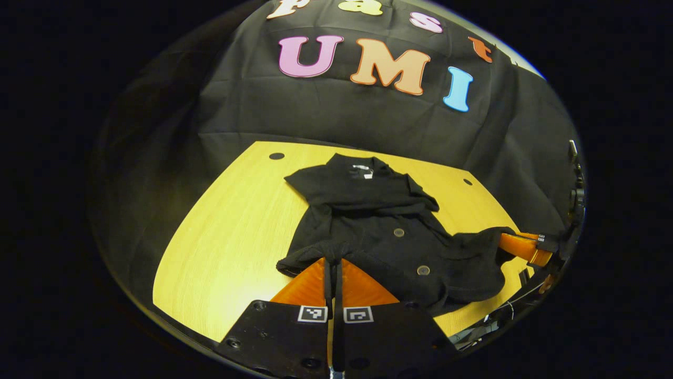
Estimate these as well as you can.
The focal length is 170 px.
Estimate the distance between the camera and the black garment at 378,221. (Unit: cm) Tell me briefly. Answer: Its depth is about 30.2 centimeters.
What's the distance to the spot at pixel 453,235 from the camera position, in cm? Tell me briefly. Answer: That's 28.6 centimeters.
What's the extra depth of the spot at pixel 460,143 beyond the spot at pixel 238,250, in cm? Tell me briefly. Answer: About 42.6 centimeters.
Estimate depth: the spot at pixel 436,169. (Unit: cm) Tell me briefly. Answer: Roughly 58.9 centimeters from the viewpoint.
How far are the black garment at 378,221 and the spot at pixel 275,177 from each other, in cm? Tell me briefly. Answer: Around 27.3 centimeters, point to point.
